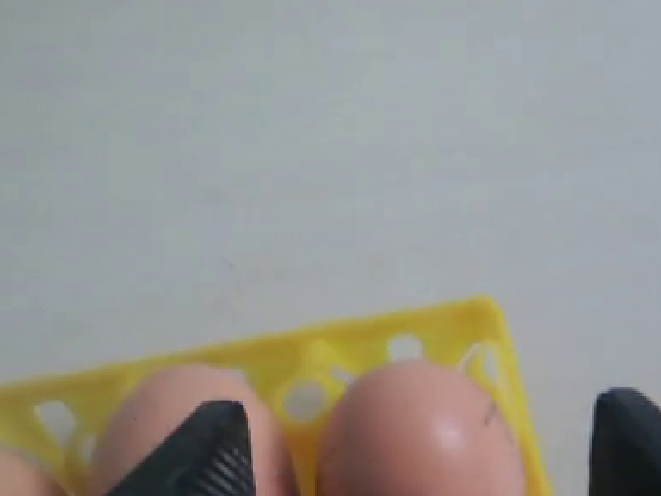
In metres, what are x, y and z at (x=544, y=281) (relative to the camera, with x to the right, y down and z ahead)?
(0.066, 0.010, 0.255)

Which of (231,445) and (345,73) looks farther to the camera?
(345,73)

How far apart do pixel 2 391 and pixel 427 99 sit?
0.17 m

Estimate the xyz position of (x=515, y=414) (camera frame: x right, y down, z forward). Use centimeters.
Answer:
(4.0, 3.6, 18.4)

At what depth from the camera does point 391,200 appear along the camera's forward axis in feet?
0.93

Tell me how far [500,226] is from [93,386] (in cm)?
13.0

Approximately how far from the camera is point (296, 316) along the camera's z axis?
266mm

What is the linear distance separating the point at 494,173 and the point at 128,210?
0.13 meters

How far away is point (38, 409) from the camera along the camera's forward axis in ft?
0.76

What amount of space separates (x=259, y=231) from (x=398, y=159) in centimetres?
5.4

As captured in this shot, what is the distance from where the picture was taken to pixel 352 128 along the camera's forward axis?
0.31 meters

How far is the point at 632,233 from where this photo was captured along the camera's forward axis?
10.21 inches

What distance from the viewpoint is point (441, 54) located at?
32.1 centimetres

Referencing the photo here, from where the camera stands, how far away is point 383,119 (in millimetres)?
306

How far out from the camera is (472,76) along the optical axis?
1.020 feet

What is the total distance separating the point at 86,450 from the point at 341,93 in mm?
168

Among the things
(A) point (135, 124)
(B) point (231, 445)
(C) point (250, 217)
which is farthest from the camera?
(A) point (135, 124)

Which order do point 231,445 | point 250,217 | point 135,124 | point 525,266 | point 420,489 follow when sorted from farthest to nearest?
1. point 135,124
2. point 250,217
3. point 525,266
4. point 420,489
5. point 231,445

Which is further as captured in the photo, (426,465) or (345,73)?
(345,73)

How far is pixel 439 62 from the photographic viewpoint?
0.32 meters

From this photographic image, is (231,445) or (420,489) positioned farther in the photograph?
(420,489)

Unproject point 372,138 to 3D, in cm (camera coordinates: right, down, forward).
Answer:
(1.5, -3.9, 30.2)

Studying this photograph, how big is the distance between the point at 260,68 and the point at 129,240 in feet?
0.29
